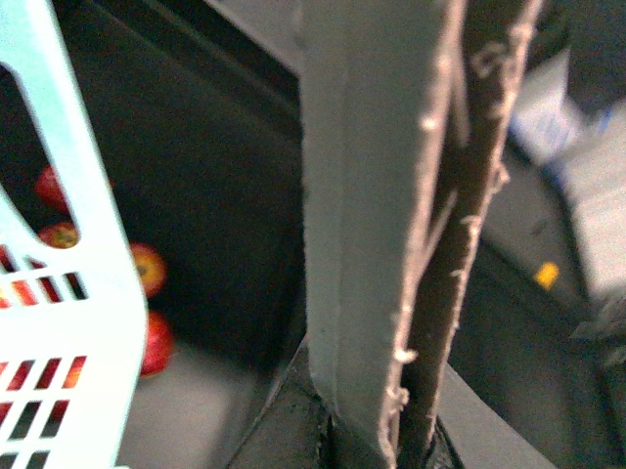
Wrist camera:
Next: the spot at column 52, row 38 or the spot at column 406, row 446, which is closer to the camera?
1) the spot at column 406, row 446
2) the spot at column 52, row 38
1) the spot at column 406, row 446
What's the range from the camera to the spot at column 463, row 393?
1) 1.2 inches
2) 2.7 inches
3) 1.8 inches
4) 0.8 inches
2) 2.7 inches
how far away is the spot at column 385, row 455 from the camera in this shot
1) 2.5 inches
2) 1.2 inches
1) 2.5 inches
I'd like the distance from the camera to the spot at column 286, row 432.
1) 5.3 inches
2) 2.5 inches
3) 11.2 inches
2) 2.5 inches
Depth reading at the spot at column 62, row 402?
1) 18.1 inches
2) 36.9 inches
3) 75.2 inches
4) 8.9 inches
4) 8.9 inches
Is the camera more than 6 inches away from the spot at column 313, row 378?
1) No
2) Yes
1) No
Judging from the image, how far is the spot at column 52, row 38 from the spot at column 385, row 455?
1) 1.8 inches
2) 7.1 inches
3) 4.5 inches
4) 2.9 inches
2) 7.1 inches
